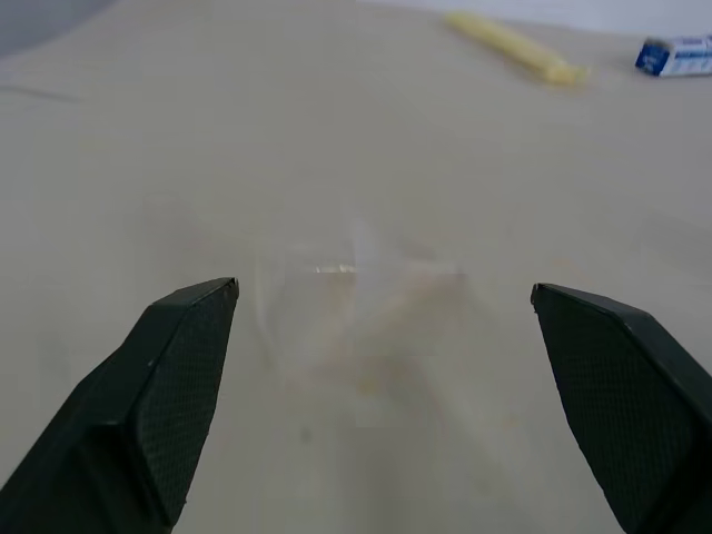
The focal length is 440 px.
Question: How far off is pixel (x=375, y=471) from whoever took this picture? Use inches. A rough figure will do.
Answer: It's roughly 4 inches from the lens.

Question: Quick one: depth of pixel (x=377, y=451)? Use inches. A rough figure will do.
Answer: Approximately 4 inches.

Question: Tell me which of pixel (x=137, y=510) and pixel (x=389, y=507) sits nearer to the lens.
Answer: Looks like pixel (x=137, y=510).

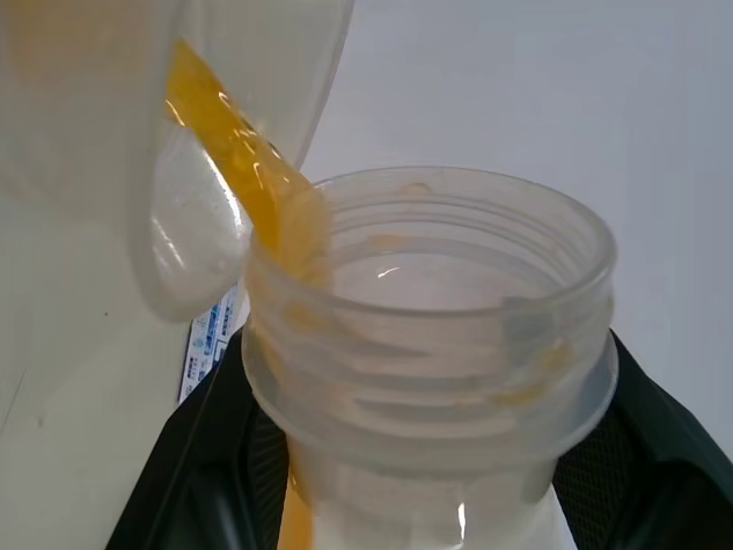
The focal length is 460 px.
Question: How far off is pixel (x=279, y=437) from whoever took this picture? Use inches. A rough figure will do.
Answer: It's roughly 3 inches from the lens.

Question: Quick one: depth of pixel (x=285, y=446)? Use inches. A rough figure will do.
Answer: Approximately 3 inches.

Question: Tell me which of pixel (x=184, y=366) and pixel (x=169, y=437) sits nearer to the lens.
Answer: Looks like pixel (x=169, y=437).

